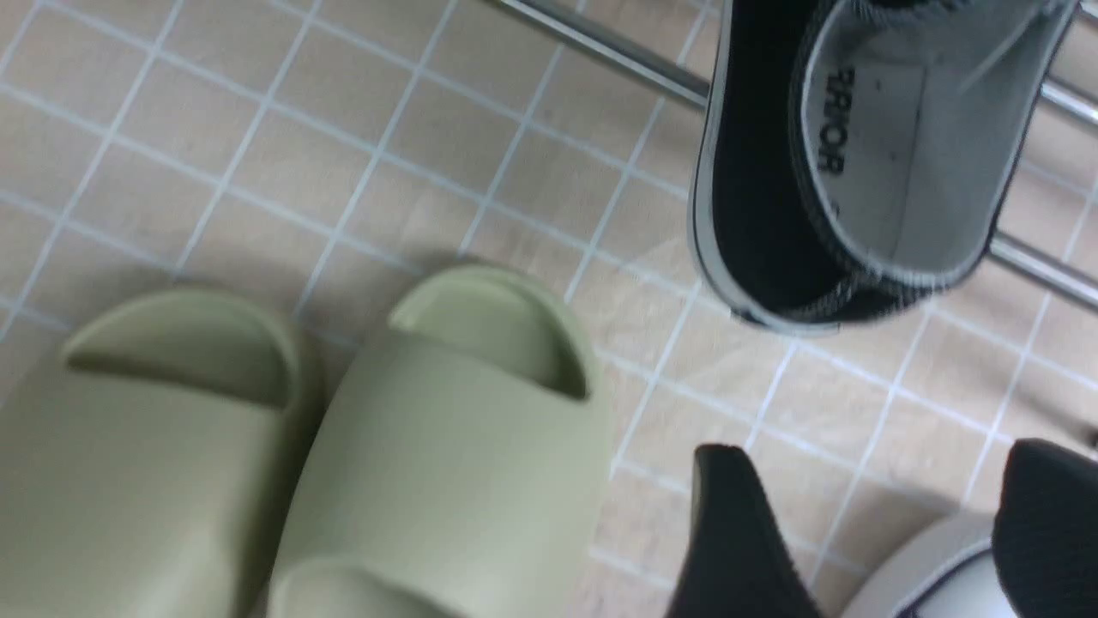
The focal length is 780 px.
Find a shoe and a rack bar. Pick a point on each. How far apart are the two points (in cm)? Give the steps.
Shoe: pixel (875, 95), depth: about 18.4 cm
Rack bar: pixel (585, 35), depth: about 25.3 cm
Offset in the image plane: about 7.6 cm
Depth offset = 25.3 - 18.4 = 6.9 cm
Total distance = sqrt(offset in the image plane^2 + depth offset^2) = sqrt(7.6^2 + 6.9^2) = 10.3 cm
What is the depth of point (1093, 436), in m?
0.334
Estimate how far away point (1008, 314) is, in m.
0.333
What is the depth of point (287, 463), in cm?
27.4
